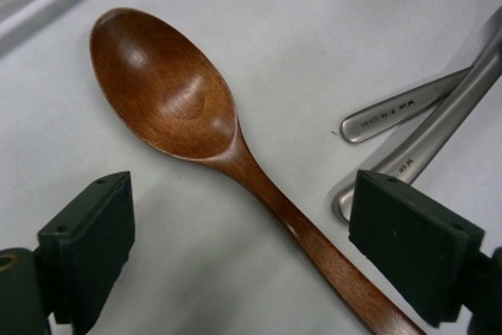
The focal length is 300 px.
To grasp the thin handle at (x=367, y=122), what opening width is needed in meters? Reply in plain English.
It measures about 0.012 m.
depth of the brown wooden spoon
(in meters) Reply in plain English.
That's 0.118 m.
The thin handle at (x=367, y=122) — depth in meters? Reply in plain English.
Maybe 0.136 m.
